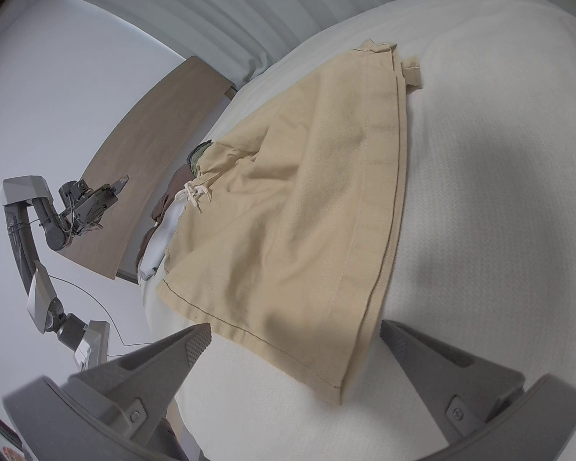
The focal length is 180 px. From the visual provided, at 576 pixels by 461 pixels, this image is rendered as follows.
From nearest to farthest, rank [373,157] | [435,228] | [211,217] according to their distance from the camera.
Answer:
[435,228]
[373,157]
[211,217]

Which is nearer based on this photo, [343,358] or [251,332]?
[343,358]

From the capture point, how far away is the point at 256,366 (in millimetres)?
111

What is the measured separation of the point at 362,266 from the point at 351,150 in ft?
0.240

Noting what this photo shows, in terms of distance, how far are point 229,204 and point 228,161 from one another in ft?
0.320

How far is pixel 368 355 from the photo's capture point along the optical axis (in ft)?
0.240

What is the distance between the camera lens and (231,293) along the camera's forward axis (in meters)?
0.138

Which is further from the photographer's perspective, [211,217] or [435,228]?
[211,217]

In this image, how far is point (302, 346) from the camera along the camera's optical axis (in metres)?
0.094

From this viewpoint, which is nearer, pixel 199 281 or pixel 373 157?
pixel 373 157

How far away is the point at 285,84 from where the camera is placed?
0.397 metres

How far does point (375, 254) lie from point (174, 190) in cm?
57.5

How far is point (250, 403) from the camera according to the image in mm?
98

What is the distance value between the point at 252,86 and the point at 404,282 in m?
1.160

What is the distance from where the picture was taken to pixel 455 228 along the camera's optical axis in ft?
0.226

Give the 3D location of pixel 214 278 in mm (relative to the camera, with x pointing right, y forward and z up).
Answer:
(-61, 143, -40)

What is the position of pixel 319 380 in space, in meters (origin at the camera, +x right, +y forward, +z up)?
(0.016, 0.079, -0.079)

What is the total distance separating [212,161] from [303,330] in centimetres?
31.9

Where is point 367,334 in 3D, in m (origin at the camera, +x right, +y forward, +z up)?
(0.039, 0.077, -0.050)

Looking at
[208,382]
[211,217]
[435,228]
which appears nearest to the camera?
[435,228]

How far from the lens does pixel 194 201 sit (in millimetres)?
340

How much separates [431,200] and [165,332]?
0.374 m

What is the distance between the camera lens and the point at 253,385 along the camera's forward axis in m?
0.105
